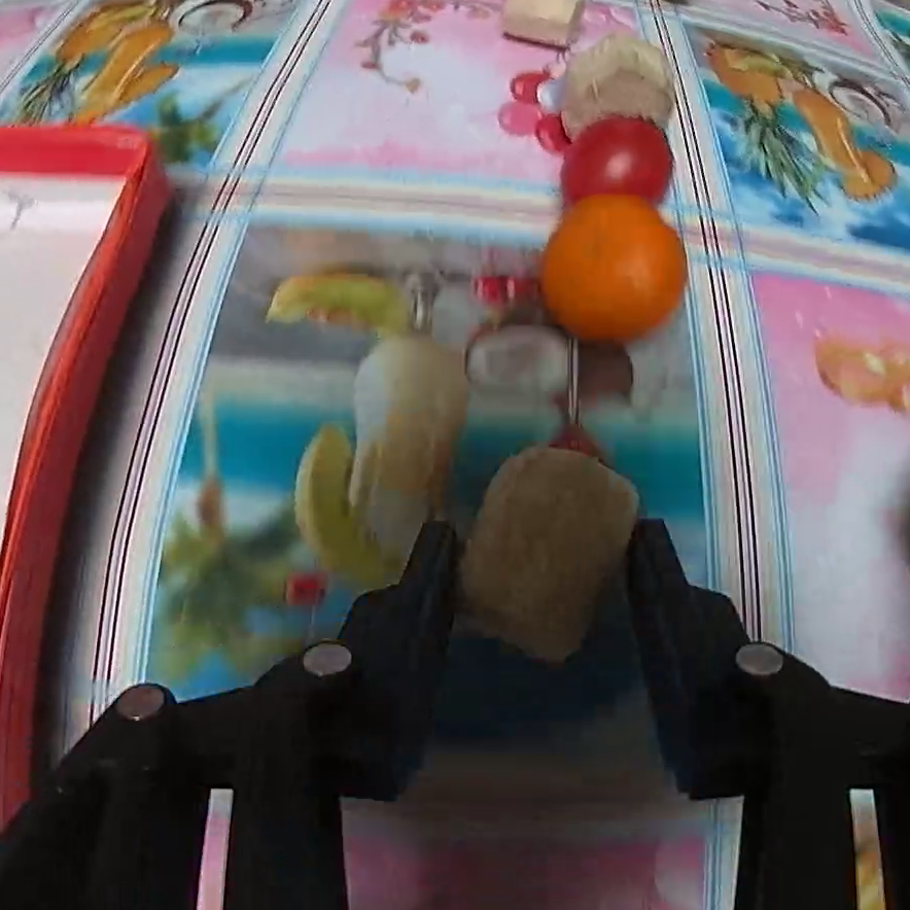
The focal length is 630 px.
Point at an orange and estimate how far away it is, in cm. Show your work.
Position in the image: (614, 268)
Opposite edges: (608, 341), (620, 195)
Size in the image = sqrt((620 - 608)^2 + (341 - 195)^2) = 146 px
True size: about 3.3 cm
Distance = focal length * true size / size in the image = 630 * 3.3 / 146 = 14.2 cm
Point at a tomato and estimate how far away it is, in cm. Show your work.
Position in the image: (620, 156)
Opposite edges: (564, 160), (671, 160)
Size in the image = 671 - 564 = 107 px
True size: about 2.8 cm
Distance = focal length * true size / size in the image = 630 * 2.8 / 107 = 16.5 cm
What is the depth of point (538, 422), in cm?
14.4
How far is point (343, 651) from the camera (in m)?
0.072
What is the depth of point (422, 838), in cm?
9.8
